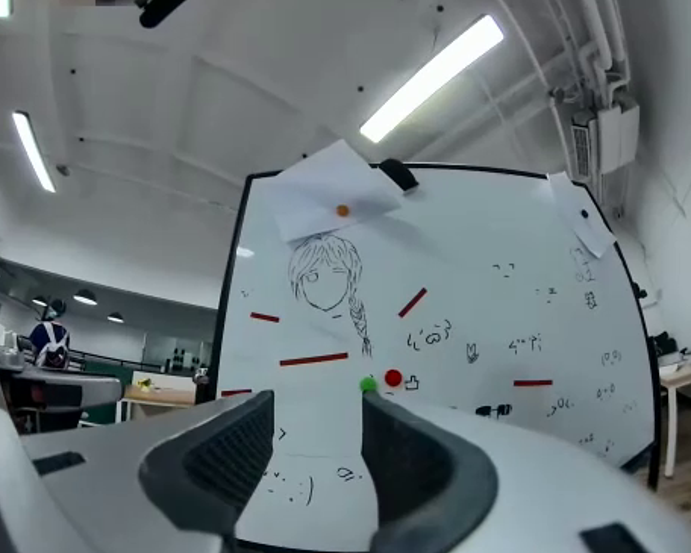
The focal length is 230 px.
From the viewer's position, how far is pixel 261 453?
75 millimetres

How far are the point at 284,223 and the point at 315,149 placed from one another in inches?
102.24

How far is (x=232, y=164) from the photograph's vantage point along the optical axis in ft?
8.897

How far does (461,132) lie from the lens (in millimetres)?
2234

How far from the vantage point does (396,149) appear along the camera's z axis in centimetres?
260.8

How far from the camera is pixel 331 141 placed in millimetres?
2573

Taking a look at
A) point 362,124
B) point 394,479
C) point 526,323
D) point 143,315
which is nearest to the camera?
point 394,479

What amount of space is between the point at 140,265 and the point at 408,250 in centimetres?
430.4

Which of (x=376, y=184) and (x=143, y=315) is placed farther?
(x=143, y=315)

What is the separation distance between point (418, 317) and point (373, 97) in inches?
102.04

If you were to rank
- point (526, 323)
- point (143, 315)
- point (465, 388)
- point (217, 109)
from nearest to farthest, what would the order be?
point (465, 388)
point (526, 323)
point (217, 109)
point (143, 315)

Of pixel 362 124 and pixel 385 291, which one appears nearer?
pixel 385 291

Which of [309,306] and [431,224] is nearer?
[309,306]

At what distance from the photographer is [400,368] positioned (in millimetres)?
399

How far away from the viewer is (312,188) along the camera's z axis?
537 mm

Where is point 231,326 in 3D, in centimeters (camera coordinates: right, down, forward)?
(-23.5, 10.4, 43.1)

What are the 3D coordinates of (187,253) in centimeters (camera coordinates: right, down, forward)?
(-274.0, -40.5, 342.0)

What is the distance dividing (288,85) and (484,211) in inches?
96.12

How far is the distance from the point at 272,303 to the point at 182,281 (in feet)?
13.118

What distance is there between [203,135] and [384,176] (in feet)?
9.525

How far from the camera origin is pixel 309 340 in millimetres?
422

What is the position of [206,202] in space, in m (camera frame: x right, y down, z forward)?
(-2.168, -1.190, 3.130)

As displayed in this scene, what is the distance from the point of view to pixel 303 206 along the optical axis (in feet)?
1.833
